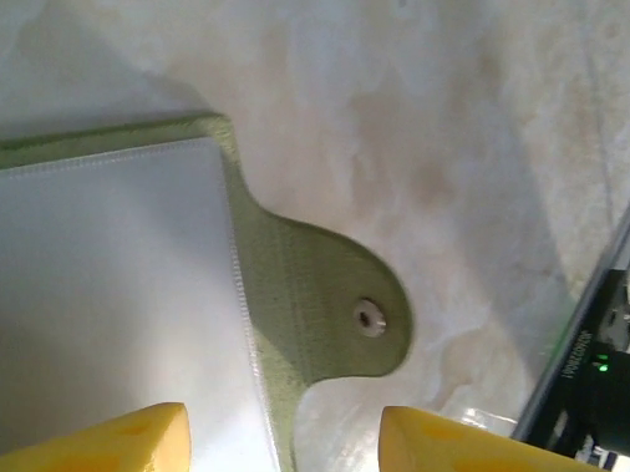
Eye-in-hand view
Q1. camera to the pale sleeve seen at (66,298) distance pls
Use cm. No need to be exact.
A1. 9 cm

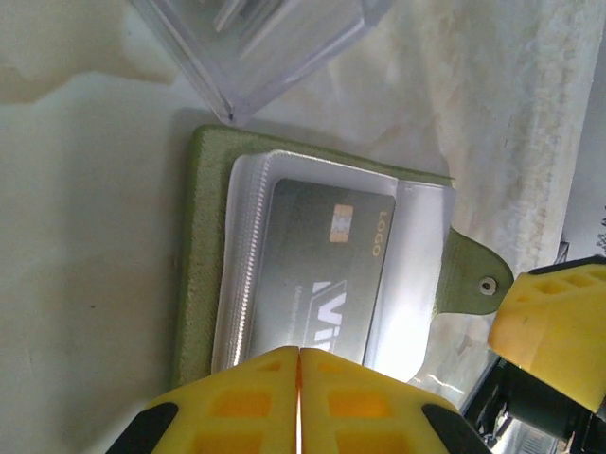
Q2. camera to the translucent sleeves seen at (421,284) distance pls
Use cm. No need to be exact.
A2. 17 cm

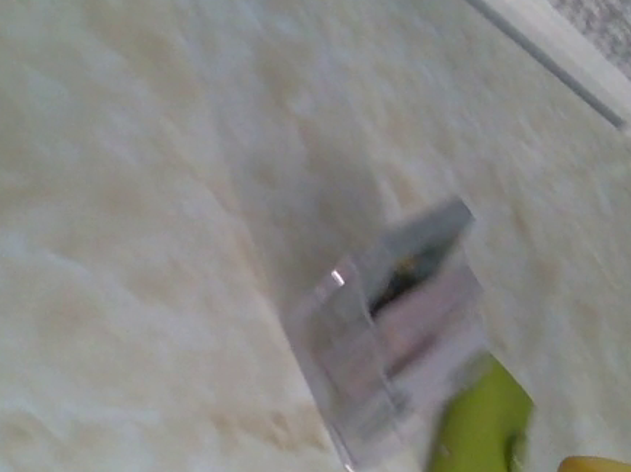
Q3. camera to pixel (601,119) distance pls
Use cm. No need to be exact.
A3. 76 cm

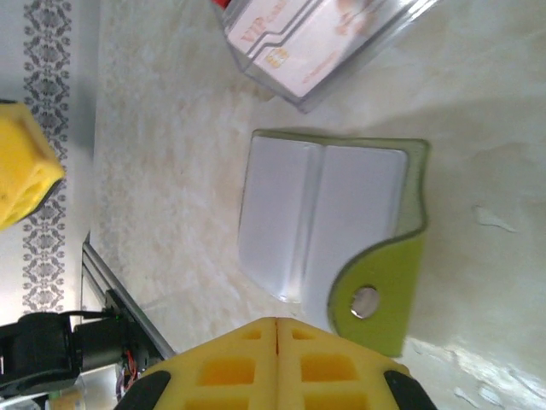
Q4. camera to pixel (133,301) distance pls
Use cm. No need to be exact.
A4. 47 cm

